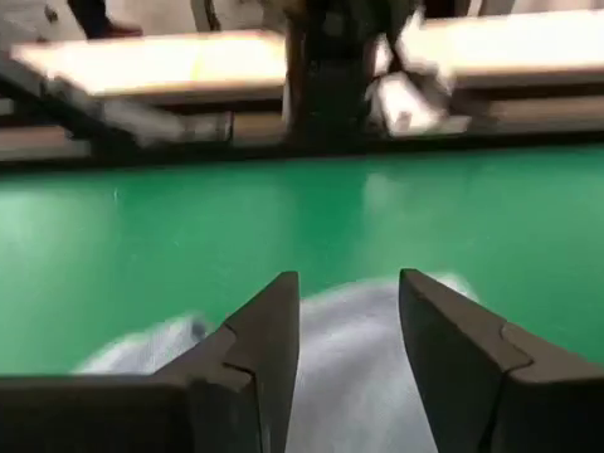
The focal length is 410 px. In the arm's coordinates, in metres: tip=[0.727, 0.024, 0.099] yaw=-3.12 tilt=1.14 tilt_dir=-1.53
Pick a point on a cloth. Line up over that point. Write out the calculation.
Cloth: pixel (357, 408)
Spot straight below the gripper: (341, 411)
Gap right in the image ≈ 0.007 m
Gap up in the image ≈ 0.002 m
Image right, in the arm's axes = (cos(yaw), sin(yaw)) = (cos(-3.12), sin(-3.12)) = (-1.000, -0.022)
Image up, in the arm's axes = (-sin(yaw), cos(yaw)) = (0.022, -1.000)
Move = gap right * image right + gap up * image up = 0.007 * (-1.000, -0.022) + 0.002 * (0.022, -1.000) = (-0.007, -0.002) m
New position = tip + move = (0.727, 0.024) + (-0.007, -0.002) = (0.720, 0.022) m
Distance to move = sqrt((-0.007)^2 + (-0.002)^2) = 0.007 m
Already lined up (within 0.02 m)? 0.007 < 0.02, so yes
